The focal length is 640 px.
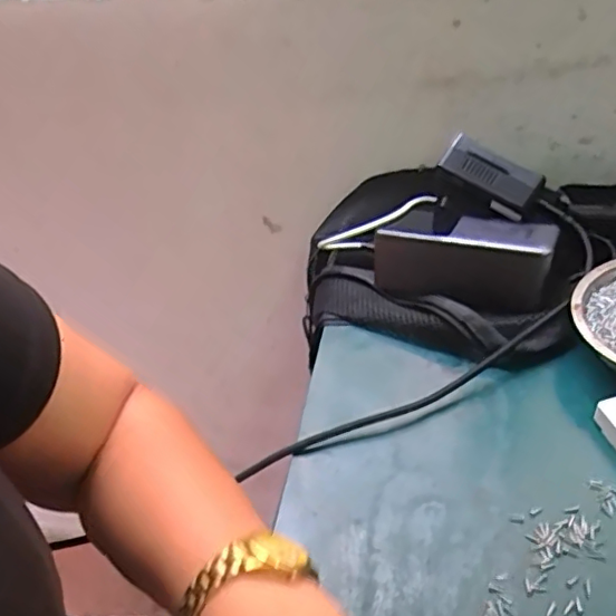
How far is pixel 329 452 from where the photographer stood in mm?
392

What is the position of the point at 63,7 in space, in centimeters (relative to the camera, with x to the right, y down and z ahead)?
(-20.5, -24.9, 60.1)

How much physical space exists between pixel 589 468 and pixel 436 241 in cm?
19.5

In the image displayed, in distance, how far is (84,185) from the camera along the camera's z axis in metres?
0.698

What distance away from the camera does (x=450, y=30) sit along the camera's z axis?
0.538 m

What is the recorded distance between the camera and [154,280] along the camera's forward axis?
0.745 metres

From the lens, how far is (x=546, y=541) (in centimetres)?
32.3

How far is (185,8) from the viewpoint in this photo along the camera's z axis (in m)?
0.575

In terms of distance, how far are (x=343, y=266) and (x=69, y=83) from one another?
0.316 meters

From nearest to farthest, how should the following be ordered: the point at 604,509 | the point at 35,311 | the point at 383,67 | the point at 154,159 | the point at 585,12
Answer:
the point at 35,311 < the point at 604,509 < the point at 585,12 < the point at 383,67 < the point at 154,159

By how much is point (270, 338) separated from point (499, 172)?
0.355 m

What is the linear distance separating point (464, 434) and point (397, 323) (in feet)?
0.355

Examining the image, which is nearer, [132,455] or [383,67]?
[132,455]

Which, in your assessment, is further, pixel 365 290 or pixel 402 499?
pixel 365 290

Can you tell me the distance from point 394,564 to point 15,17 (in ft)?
1.850

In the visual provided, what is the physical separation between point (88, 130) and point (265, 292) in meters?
0.235

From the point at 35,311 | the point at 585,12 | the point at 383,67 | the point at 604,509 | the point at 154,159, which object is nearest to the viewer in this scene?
the point at 35,311

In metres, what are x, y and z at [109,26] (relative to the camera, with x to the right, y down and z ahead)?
(-0.168, -0.237, 0.604)

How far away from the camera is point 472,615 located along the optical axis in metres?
0.295

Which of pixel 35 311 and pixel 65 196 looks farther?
pixel 65 196

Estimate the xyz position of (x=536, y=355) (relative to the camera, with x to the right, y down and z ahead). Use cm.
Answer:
(15.9, 3.4, 43.2)

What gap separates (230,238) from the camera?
0.708 meters

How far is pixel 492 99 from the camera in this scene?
1.822 feet
